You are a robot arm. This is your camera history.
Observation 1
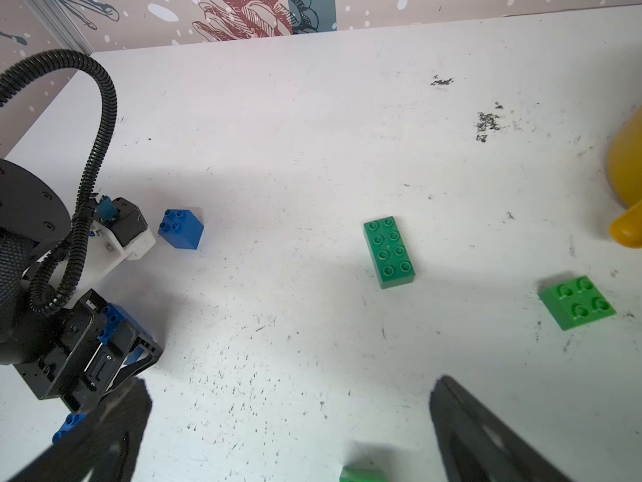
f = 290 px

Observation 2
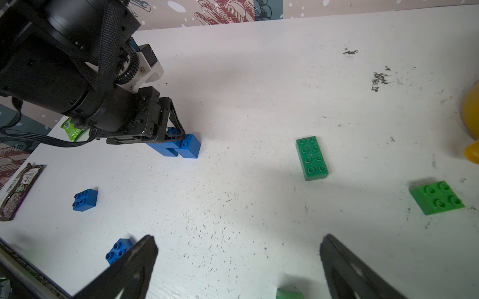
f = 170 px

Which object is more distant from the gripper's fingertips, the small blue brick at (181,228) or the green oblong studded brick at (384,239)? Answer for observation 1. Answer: small blue brick
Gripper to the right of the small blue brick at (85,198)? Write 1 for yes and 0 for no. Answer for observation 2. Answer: 1
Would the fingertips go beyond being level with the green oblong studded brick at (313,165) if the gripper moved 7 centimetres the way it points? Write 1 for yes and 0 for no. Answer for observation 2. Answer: 0
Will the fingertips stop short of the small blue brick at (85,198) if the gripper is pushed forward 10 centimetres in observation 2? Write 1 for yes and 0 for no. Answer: 1
